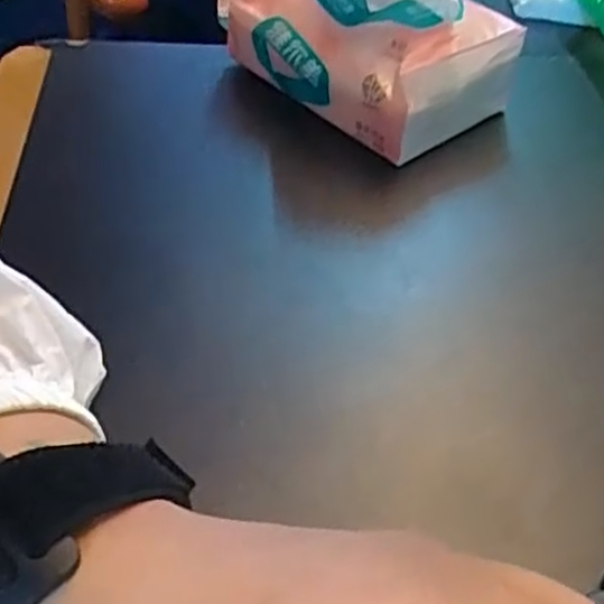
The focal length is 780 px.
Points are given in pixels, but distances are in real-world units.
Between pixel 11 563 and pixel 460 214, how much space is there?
0.995 ft

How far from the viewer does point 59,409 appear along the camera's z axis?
0.21 metres

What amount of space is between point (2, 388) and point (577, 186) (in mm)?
303

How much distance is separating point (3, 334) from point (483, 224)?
0.26 metres

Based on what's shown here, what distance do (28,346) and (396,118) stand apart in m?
0.21

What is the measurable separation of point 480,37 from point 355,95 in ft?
0.23

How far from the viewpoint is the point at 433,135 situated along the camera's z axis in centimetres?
39.3

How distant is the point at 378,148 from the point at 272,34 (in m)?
0.08

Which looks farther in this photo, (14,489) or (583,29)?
(583,29)

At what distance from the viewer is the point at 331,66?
0.39 m

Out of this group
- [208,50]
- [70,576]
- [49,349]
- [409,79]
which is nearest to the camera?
[70,576]

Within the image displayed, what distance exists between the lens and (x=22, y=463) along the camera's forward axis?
17.6 cm

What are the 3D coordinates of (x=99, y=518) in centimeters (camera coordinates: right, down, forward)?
(-4.4, 4.7, 17.4)

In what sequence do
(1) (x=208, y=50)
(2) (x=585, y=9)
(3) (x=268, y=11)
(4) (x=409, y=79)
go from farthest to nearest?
(2) (x=585, y=9), (1) (x=208, y=50), (3) (x=268, y=11), (4) (x=409, y=79)

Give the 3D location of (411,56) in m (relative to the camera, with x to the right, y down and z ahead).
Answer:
(0.053, -0.119, 0.370)

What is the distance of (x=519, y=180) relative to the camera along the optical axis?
1.310 feet

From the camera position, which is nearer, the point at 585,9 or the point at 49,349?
the point at 49,349

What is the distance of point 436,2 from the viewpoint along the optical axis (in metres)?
0.37

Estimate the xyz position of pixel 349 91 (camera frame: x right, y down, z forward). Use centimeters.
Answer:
(2.3, -10.4, 38.0)

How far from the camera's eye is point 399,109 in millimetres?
367

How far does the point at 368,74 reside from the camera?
37.2cm

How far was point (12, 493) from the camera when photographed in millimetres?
171

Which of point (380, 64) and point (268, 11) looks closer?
point (380, 64)
